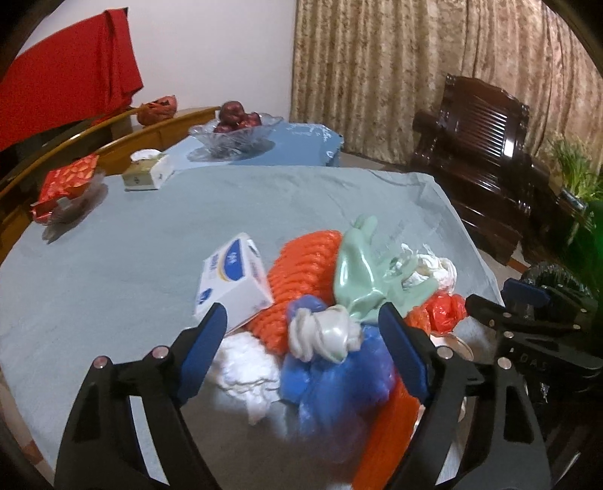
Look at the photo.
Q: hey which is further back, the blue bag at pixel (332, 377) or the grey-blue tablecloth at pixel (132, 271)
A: It's the grey-blue tablecloth.
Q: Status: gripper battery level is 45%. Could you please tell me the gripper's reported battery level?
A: 45%
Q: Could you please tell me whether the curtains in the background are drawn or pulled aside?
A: They are drawn.
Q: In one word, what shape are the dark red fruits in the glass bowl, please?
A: Round
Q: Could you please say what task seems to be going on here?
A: Robot grippers appear to be sorting or picking up items from a pile on a table.
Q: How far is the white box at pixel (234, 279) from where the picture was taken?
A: It's about 16.8 centimetres away.
